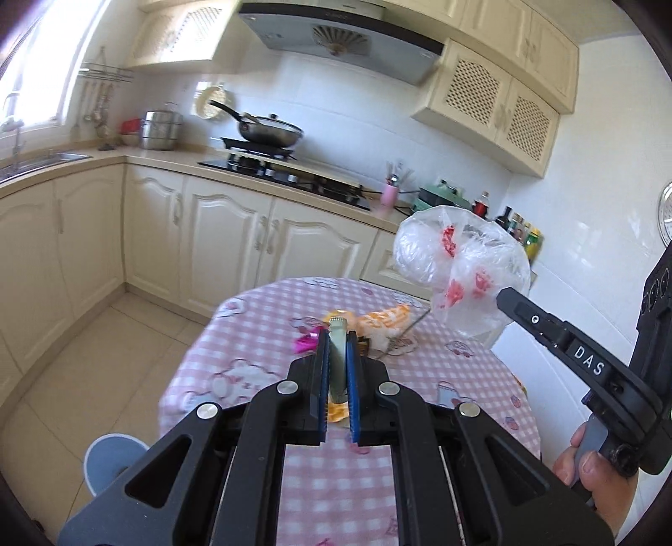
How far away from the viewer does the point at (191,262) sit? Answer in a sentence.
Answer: The depth of the point at (191,262) is 106.0 centimetres.
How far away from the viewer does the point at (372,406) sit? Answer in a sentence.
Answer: The depth of the point at (372,406) is 7.4 centimetres.
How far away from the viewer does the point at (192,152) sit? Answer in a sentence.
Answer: The depth of the point at (192,152) is 126.6 centimetres.
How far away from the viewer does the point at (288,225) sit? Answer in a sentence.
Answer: The depth of the point at (288,225) is 96.8 centimetres.
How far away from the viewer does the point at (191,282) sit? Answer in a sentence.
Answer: The depth of the point at (191,282) is 110.9 centimetres.
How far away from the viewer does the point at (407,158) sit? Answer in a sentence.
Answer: The depth of the point at (407,158) is 135.1 centimetres.
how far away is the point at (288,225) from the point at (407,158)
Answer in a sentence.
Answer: The estimated distance from the point at (288,225) to the point at (407,158) is 85.2 centimetres.
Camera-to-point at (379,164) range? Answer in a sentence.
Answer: The estimated depth of the point at (379,164) from the camera is 137.5 centimetres.
